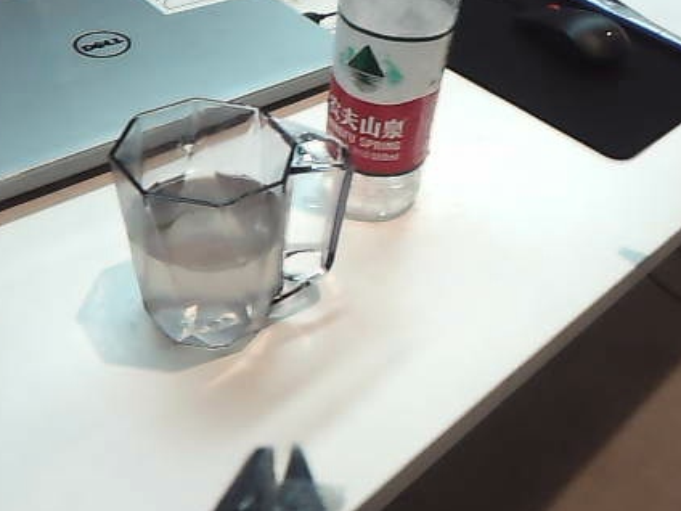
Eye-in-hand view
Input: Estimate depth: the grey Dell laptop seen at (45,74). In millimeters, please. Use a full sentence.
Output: From the lens, the grey Dell laptop seen at (45,74) is about 497 millimeters away.
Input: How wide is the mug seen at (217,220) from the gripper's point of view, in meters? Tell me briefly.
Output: For the mug seen at (217,220), the width is 0.103 meters.
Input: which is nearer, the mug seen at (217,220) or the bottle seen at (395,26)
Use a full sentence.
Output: Looking at the mug seen at (217,220) and the bottle seen at (395,26), the camera sits closer to the mug.
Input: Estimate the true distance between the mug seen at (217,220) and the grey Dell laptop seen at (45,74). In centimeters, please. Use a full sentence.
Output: The real-world distance between the mug seen at (217,220) and the grey Dell laptop seen at (45,74) is approximately 26.4 centimeters.
